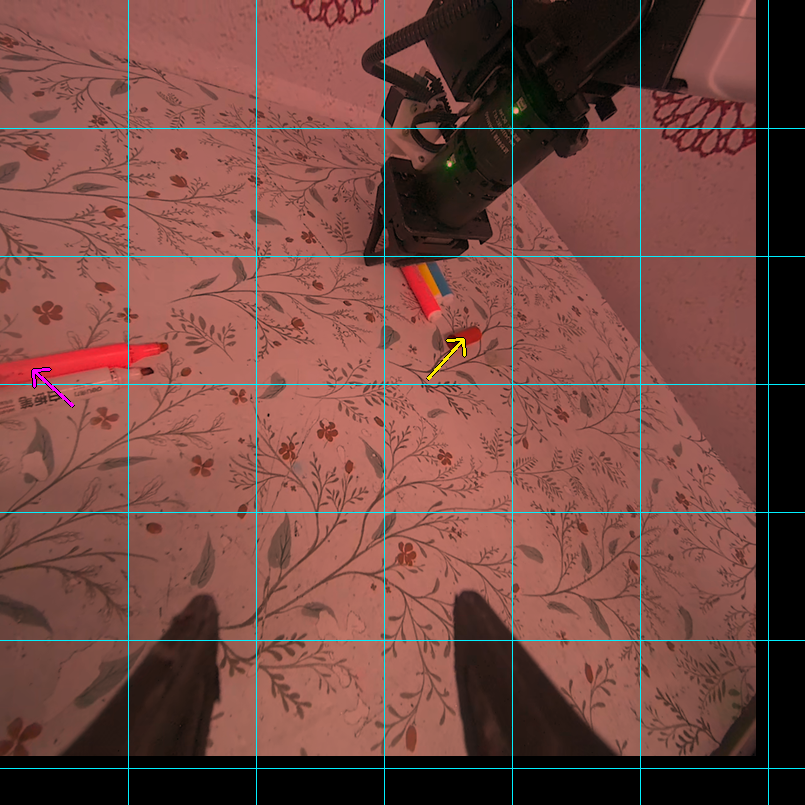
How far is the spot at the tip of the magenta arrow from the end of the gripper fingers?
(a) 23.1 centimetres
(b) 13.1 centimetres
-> a
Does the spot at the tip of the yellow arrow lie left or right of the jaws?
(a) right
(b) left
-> a
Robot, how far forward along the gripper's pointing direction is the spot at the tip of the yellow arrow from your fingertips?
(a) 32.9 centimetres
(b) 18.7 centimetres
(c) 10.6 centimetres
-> a
